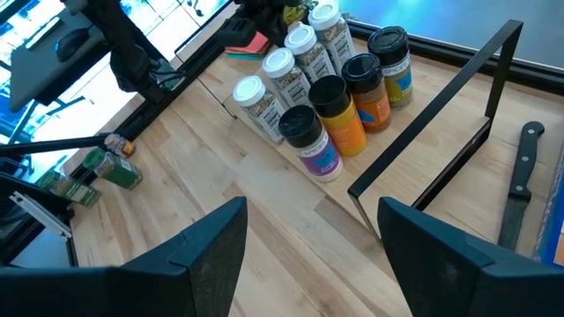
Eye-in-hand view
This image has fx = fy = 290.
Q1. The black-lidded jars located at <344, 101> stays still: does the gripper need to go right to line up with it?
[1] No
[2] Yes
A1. 2

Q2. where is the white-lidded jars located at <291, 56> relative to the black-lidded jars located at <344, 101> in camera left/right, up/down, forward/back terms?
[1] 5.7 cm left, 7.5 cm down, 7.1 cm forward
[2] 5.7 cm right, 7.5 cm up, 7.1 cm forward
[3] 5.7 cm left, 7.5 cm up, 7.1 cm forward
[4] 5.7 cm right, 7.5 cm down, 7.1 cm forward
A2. 3

